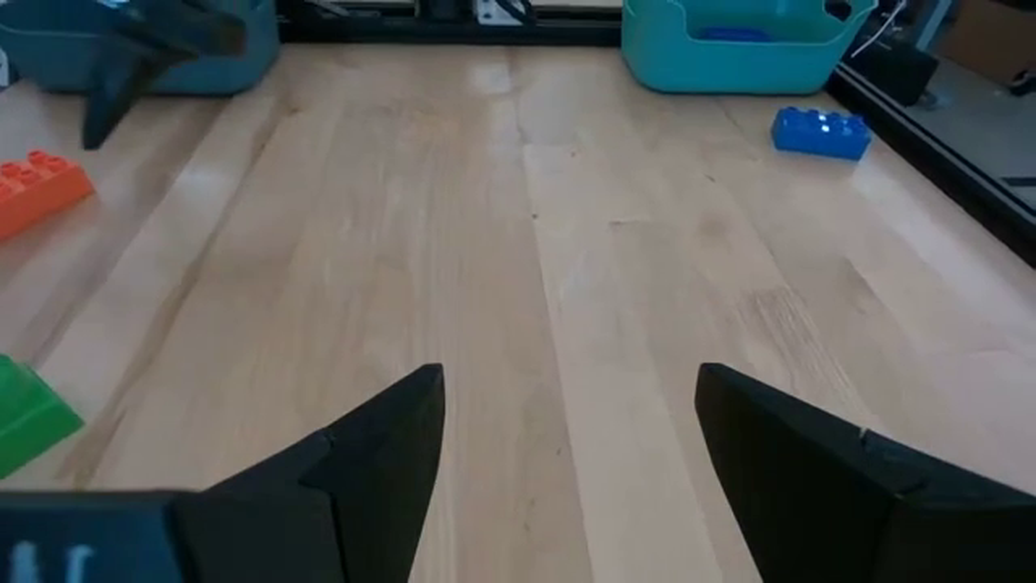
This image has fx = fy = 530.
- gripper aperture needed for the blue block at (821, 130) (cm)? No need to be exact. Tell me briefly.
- About 3 cm, judging by the image.
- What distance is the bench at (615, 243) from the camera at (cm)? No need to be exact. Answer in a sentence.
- It's roughly 31 cm from the lens.
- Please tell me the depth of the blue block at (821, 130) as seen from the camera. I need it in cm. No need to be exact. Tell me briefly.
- Approximately 39 cm.
